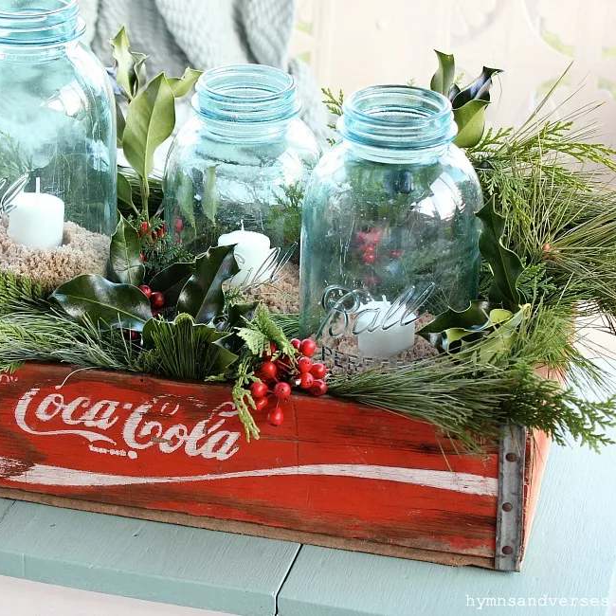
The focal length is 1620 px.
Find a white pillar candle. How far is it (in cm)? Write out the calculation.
Pixel: (37, 219)
Endpoints: (21, 192), (54, 247)
Apparent size = sqrt((54 - 21)^2 + (247 - 192)^2) = 64 px
Physical size ≈ 4.7 cm
Distance from the camera = focal length * physical size / apparent size = 1620 * 4.7 / 64 = 119.0 cm
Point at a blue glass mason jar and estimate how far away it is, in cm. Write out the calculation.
Pixel: (388, 226)
Endpoints: (365, 356), (412, 87)
Apparent size = sqrt((412 - 365)^2 + (356 - 87)^2) = 273 px
Physical size ≈ 18.3 cm
Distance from the camera = focal length * physical size / apparent size = 1620 * 18.3 / 273 = 108.6 cm
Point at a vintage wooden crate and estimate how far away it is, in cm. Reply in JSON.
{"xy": [204, 461], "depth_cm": 107.0}
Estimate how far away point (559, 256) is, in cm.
113.0
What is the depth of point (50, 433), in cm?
109.8
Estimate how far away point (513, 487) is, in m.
1.018
